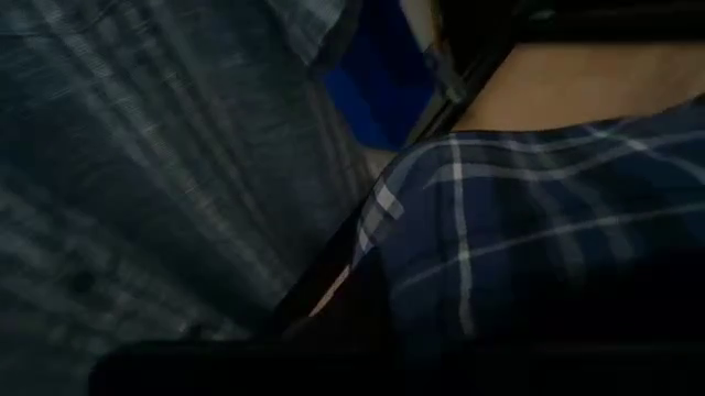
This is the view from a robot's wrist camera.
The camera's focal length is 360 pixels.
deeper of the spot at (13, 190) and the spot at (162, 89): spot at (162, 89)
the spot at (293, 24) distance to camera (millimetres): 210
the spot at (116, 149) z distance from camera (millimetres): 212
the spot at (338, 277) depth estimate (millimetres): 329
